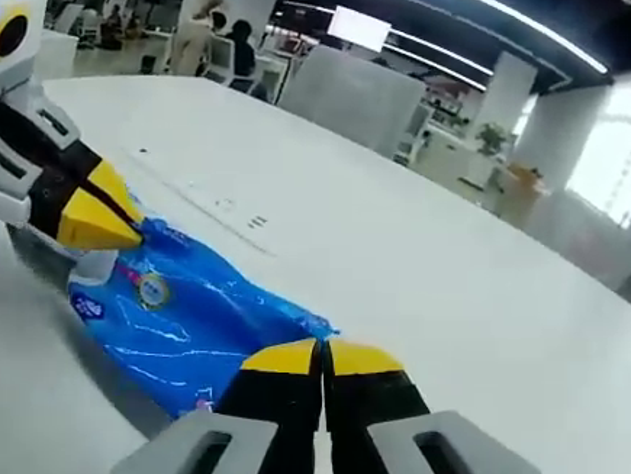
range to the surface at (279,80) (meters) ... 3.298
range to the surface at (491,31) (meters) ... 3.237
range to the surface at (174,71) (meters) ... 2.694
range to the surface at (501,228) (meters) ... 0.625
